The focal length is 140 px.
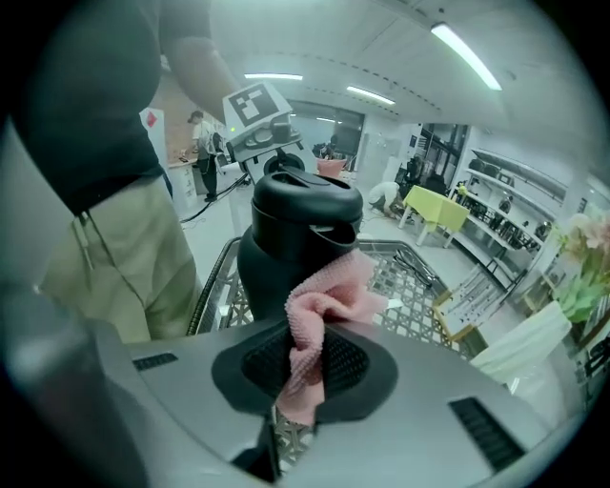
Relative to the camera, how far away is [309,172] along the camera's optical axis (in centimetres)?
19.6

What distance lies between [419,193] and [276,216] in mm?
2396

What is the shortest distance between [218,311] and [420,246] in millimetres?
2428

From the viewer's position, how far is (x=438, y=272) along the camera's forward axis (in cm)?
139.9

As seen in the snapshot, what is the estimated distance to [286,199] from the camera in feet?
0.278

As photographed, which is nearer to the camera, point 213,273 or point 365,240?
point 213,273

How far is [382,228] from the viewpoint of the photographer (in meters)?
2.131

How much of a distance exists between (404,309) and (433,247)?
234.1 cm

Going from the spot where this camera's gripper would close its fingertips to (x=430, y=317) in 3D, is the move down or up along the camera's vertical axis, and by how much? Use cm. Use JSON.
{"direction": "down", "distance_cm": 11.9}

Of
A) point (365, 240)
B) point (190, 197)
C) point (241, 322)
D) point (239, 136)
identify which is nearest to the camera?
point (239, 136)

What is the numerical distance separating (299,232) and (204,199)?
10.212ft

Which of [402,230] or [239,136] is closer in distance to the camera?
[239,136]

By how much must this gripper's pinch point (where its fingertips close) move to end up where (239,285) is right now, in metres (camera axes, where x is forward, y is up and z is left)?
(0.176, -0.034, 0.140)

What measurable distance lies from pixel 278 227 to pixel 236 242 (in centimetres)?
35.1

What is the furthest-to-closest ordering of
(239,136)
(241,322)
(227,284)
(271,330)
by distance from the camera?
(227,284), (241,322), (239,136), (271,330)

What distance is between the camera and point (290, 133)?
167 millimetres

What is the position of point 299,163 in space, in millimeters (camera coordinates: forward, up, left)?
(191, 117, 13)

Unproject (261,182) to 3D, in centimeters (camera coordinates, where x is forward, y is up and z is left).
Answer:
(9.5, 4.4, 3.4)

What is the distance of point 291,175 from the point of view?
0.111 meters

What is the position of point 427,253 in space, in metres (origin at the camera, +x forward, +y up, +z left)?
(1.703, -0.119, -1.680)

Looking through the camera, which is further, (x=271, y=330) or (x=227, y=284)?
(x=227, y=284)

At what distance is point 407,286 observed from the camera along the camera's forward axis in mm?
335

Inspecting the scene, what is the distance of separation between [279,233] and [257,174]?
140 mm

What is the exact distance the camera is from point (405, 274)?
368 mm

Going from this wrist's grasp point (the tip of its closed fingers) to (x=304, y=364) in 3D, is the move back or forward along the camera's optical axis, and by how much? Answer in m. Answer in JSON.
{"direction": "back", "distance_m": 0.027}

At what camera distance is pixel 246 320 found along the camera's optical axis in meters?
0.225

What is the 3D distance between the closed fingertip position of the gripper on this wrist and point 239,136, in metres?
0.215
